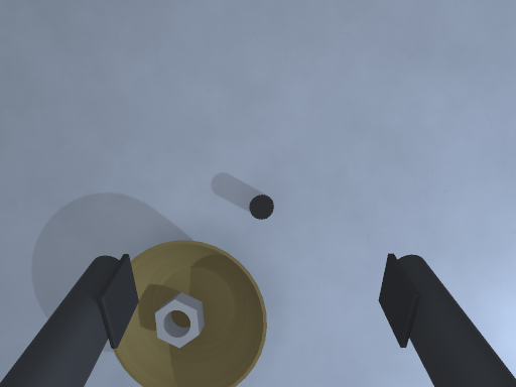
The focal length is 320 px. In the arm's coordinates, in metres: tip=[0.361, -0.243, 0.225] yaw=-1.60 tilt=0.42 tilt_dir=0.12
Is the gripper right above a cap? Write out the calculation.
Cap: pixel (261, 207)
Where the gripper would land: (272, 216)
Gap right in the picture ≈ -0.008 m
Gap up in the picture ≈ 0.011 m
Picture right, in the arm's axes = (cos(yaw), sin(yaw)) = (cos(-1.60), sin(-1.60)) = (-0.029, -1.000)
Picture up, in the arm's axes = (-sin(yaw), cos(yaw)) = (1.000, -0.029)
Move = gap right · picture right + gap up · picture up = -0.008 · (-0.029, -1.000) + 0.011 · (1.000, -0.029) = (0.011, 0.008) m
Goal = tip + move = (0.361, -0.243) + (0.011, 0.008) = (0.372, -0.235) m
Length of the move = √(0.011² + 0.008²) = 0.014 m
Lined up (within 0.02 m)? 0.014 < 0.02, so yes
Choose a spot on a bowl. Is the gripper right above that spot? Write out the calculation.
Bowl: pixel (223, 317)
Where the gripper would land: (272, 216)
Gap right in the picture ≈ -0.046 m
Gap up in the picture ≈ -0.096 m
Picture right, in the arm's axes = (cos(yaw), sin(yaw)) = (cos(-1.60), sin(-1.60)) = (-0.029, -1.000)
Picture up, in the arm's axes = (-sin(yaw), cos(yaw)) = (1.000, -0.029)
Move = gap right · picture right + gap up · picture up = -0.046 · (-0.029, -1.000) + (-0.096) · (1.000, -0.029) = (-0.095, 0.049) m
Goal = tip + move = (0.361, -0.243) + (-0.095, 0.049) = (0.266, -0.194) m
Length of the move = √((-0.095)² + 0.049²) = 0.107 m
Lined up (within 0.02 m)? 0.107 ≥ 0.02, so no
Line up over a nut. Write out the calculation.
Nut: pixel (175, 331)
Where the gripper would land: (272, 216)
Gap right in the picture ≈ -0.089 m
Gap up in the picture ≈ -0.106 m
Picture right, in the arm's axes = (cos(yaw), sin(yaw)) = (cos(-1.60), sin(-1.60)) = (-0.029, -1.000)
Picture up, in the arm's axes = (-sin(yaw), cos(yaw)) = (1.000, -0.029)
Move = gap right · picture right + gap up · picture up = -0.089 · (-0.029, -1.000) + (-0.106) · (1.000, -0.029) = (-0.103, 0.092) m
Goal = tip + move = (0.361, -0.243) + (-0.103, 0.092) = (0.258, -0.151) m
Length of the move = √((-0.103)² + 0.092²) = 0.138 m
Lined up before moving (within 0.02 m)? 0.138 ≥ 0.02, so no
